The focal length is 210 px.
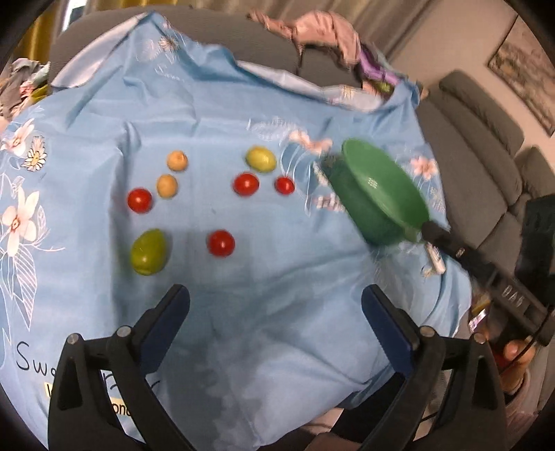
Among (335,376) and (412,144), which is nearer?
(335,376)

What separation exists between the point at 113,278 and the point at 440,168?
0.965 metres

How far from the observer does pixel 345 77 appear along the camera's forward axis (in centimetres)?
59.7

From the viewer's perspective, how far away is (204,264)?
199mm

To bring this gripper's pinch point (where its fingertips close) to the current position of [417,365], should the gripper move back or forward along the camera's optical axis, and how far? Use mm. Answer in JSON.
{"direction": "back", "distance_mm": 82}

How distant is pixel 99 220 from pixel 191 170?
0.461ft

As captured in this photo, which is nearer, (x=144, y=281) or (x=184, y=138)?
(x=144, y=281)

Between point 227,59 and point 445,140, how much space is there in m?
0.897

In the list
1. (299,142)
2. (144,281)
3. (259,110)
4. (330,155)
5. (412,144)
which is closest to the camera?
(144,281)

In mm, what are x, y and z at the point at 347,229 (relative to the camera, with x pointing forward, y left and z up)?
(269, -90, -3)

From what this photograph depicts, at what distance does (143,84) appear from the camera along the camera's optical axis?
0.290 m

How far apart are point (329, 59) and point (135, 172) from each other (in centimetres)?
69.6

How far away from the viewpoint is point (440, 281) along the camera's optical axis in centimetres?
38.5

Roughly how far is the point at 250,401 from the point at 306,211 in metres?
0.245

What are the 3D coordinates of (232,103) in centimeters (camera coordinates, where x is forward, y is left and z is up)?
(39.4, 9.7, 26.4)

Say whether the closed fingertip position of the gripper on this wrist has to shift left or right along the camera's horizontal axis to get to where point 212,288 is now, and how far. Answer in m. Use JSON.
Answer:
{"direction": "left", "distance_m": 0.061}

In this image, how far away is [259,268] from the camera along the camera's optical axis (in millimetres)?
220

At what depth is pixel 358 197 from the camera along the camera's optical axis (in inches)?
10.70

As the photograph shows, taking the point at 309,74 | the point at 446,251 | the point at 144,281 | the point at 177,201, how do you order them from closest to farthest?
the point at 446,251, the point at 144,281, the point at 177,201, the point at 309,74

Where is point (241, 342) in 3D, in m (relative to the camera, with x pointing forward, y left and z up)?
(0.158, 0.031, -0.096)

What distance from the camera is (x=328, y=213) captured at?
28.3 centimetres

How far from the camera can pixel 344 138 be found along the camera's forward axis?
0.537 m

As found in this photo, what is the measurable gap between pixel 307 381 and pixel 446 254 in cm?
16.4

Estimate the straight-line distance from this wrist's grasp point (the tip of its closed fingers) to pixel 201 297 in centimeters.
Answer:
8.9

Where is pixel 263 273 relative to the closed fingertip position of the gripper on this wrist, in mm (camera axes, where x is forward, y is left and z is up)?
(88, 15, -14)

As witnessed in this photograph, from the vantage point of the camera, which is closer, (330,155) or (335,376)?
(335,376)

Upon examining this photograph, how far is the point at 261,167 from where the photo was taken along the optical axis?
296 millimetres
